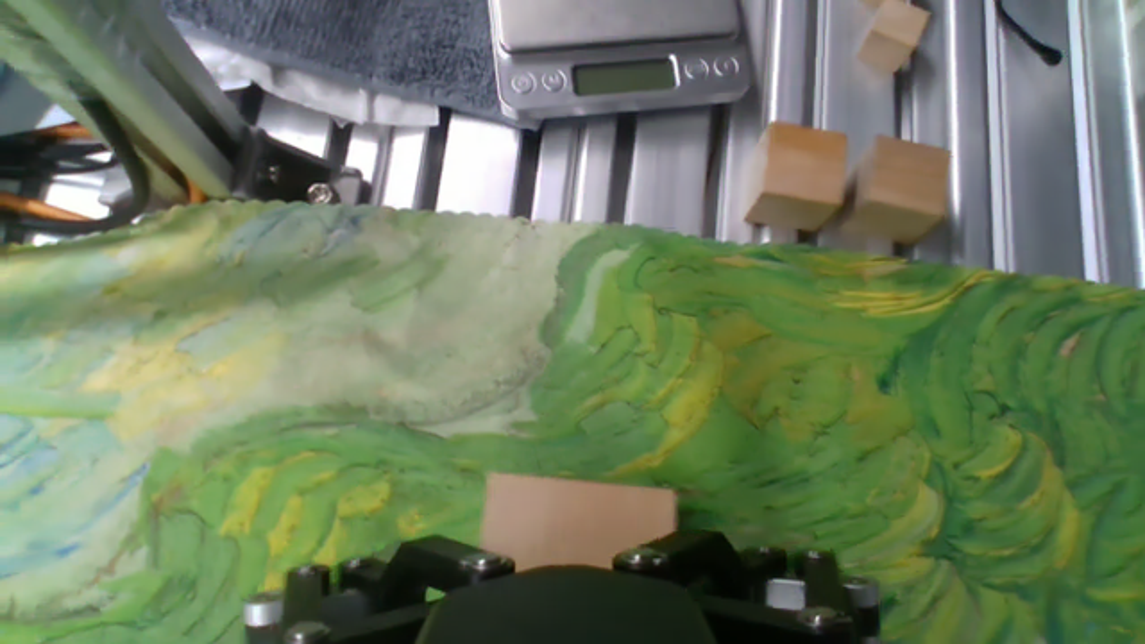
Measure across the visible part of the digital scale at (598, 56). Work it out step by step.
Actual span ≈ 10.6 cm
Edge pixels: (496, 59), (748, 59)
Span in pixels = 748 - 496 = 252 px
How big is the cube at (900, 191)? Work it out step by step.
Actual span ≈ 3.9 cm
Edge pixels: (890, 239), (911, 143)
Span in pixels = sqrt((911 - 890)^2 + (239 - 143)^2) = 98 px
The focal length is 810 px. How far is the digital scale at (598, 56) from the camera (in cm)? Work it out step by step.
Depth = focal length * actual span / span in pixels = 810 * 10.6 / 252 = 34.1 cm
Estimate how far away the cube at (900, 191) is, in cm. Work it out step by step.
Depth = focal length * actual span / span in pixels = 810 * 3.9 / 98 = 32.2 cm
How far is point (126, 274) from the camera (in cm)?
29.5
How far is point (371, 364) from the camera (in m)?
0.314
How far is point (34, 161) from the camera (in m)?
0.329
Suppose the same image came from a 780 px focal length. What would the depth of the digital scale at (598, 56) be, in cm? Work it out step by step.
Depth = focal length * actual span / span in pixels = 780 * 10.6 / 252 = 32.8 cm
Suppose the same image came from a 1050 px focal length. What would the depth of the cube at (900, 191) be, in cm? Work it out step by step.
Depth = focal length * actual span / span in pixels = 1050 * 3.9 / 98 = 41.8 cm
